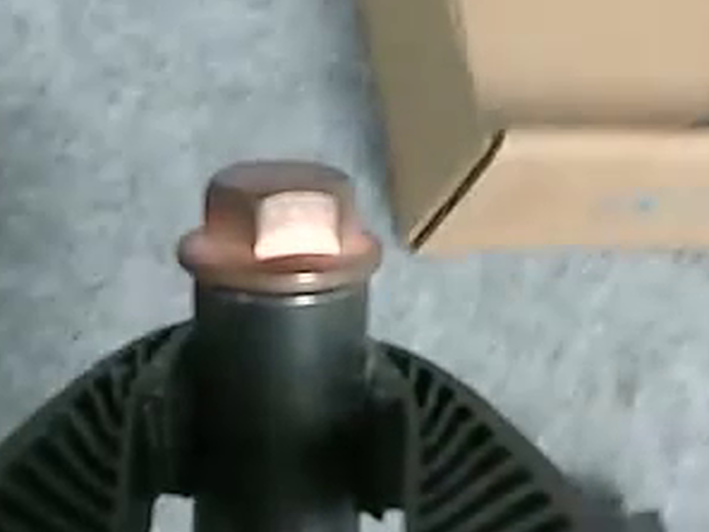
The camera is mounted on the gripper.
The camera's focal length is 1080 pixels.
Straight-line distance, the cardboard box at (x=408, y=29) to the spot at pixel (x=264, y=367)?
Answer:
0.154 metres
What depth does the camera see the cardboard box at (x=408, y=29) at?
Answer:
0.249 metres
How far into the scene is the spot at pixel (x=401, y=195), counting from the camera?
Answer:
0.255 metres
the depth at the spot at pixel (x=592, y=269)?
Answer:
0.270 metres
Who's closer to the camera, the spot at pixel (x=508, y=252) or the spot at pixel (x=264, y=367)?
Answer:
the spot at pixel (x=264, y=367)
What is the depth value of the spot at pixel (x=405, y=29)?
Answer:
0.249 metres
Determine the distance from the spot at pixel (x=168, y=399) to the spot at pixel (x=17, y=444).
Answer:
0.016 metres
